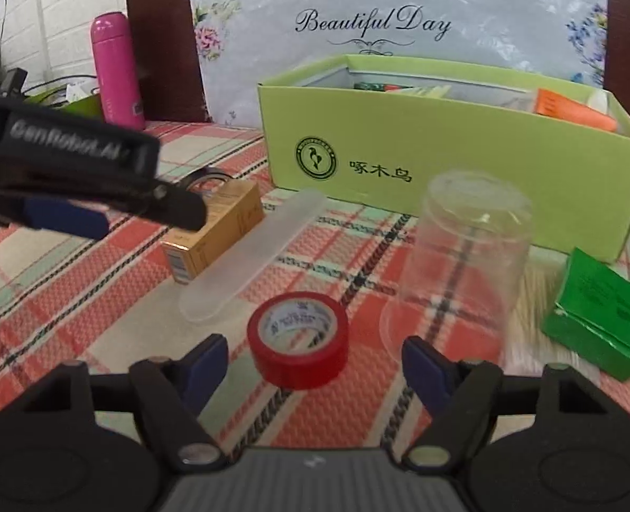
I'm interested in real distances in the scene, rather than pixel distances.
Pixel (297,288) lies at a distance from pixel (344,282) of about 0.027 m.
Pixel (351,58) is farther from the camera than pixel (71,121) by 0.287 m.
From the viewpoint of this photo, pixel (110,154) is 0.108 m away.
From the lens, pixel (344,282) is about 0.224 m away.
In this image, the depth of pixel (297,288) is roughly 0.222 m.
